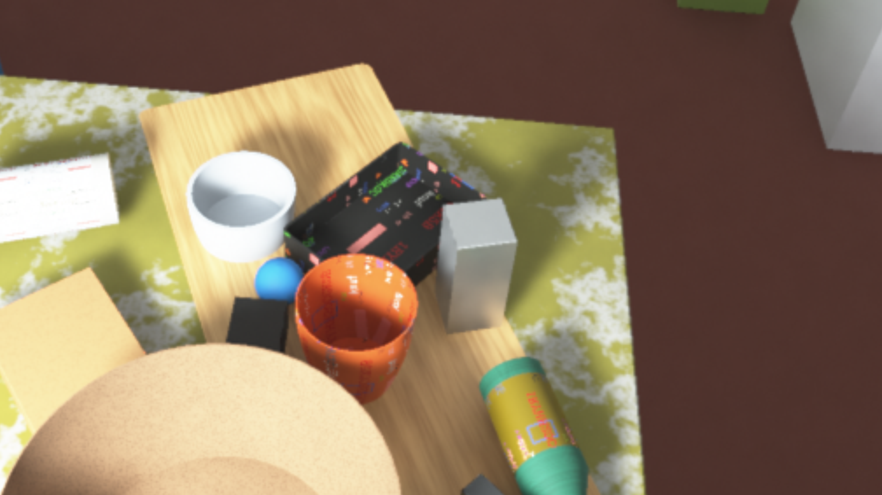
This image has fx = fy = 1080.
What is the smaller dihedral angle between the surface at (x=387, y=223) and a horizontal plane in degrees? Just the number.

0

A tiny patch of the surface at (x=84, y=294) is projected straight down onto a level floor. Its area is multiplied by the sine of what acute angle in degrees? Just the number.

90

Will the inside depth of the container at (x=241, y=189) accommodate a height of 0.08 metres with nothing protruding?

no

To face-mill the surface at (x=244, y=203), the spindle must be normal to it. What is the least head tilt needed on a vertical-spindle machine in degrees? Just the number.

1

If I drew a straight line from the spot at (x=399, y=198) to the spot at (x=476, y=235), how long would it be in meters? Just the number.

0.19

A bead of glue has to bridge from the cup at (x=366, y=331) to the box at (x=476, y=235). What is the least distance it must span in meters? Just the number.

0.04

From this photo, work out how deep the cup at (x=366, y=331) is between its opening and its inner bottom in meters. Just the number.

0.09

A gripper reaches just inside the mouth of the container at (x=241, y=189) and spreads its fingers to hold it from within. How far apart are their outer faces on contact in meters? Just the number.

0.09

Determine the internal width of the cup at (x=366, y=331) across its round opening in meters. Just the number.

0.09

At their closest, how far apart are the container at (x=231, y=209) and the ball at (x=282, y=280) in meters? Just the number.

0.02

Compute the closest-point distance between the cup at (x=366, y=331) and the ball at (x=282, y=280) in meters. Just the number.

0.04

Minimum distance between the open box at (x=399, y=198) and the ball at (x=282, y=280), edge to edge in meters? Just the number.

0.01

